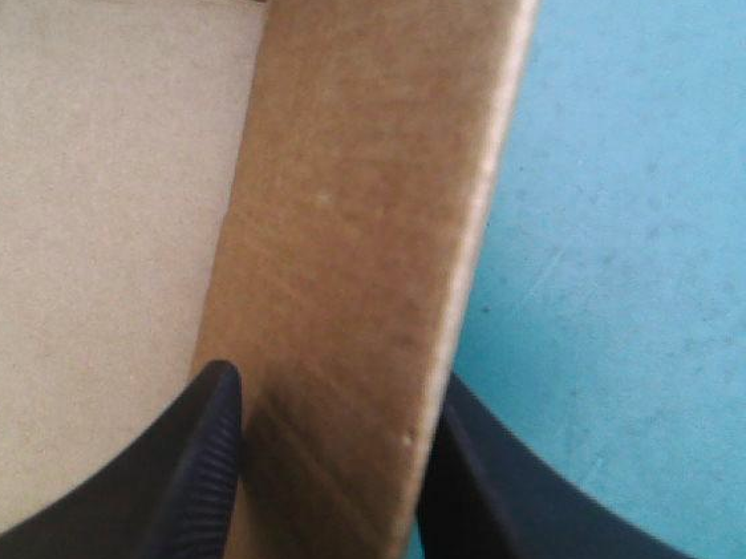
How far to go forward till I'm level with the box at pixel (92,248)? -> Roughly 0.080 meters.
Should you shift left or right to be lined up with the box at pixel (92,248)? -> My answer: left.
